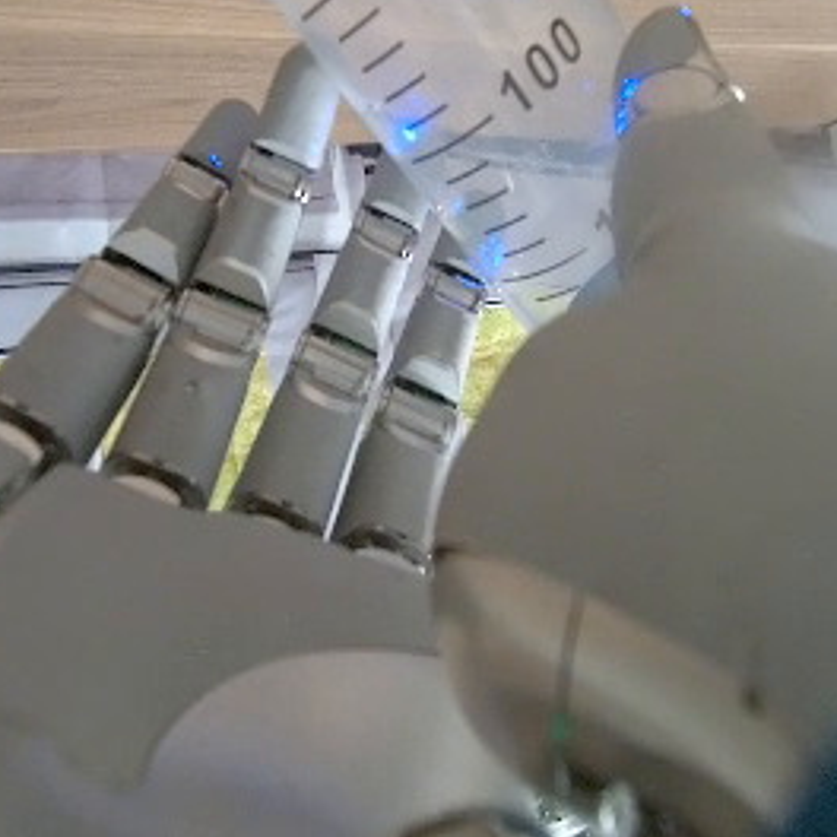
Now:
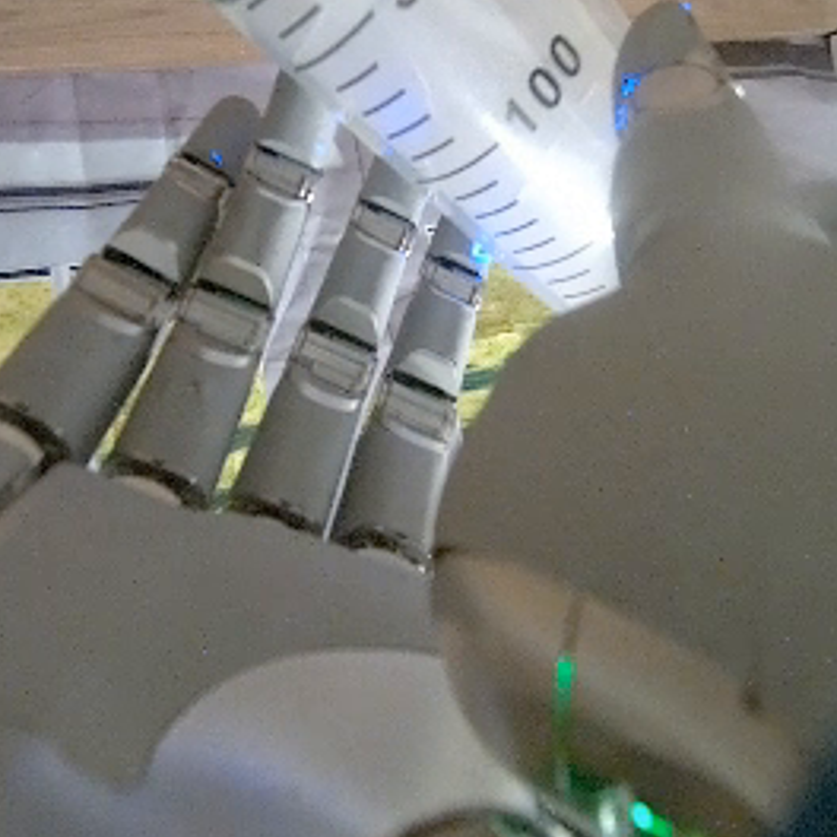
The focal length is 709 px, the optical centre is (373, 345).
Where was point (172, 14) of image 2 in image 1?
[203, 103]
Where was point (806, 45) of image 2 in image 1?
[807, 135]
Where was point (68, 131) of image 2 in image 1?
[95, 209]
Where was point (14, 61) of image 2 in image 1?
[48, 143]
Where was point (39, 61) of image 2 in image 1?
[72, 143]
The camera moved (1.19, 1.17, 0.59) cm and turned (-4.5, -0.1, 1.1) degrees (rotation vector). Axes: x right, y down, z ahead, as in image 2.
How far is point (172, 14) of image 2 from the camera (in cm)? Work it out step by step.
Match in image 1: (203, 103)
Lens distortion: small, but non-square pixels can throw off triangulation
Depth ≈ 43.5 cm
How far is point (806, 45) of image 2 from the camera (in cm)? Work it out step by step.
Match in image 1: (807, 135)
Lens distortion: small, but non-square pixels can throw off triangulation
Depth ≈ 74.9 cm
